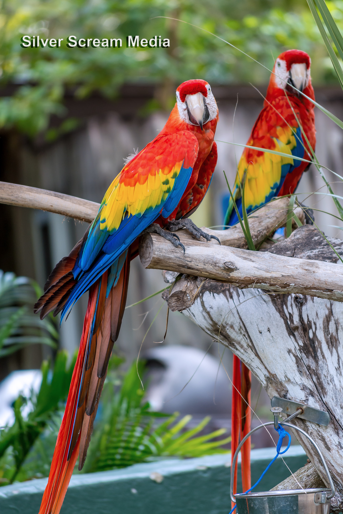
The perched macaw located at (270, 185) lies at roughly 137.4 centimeters from the camera.
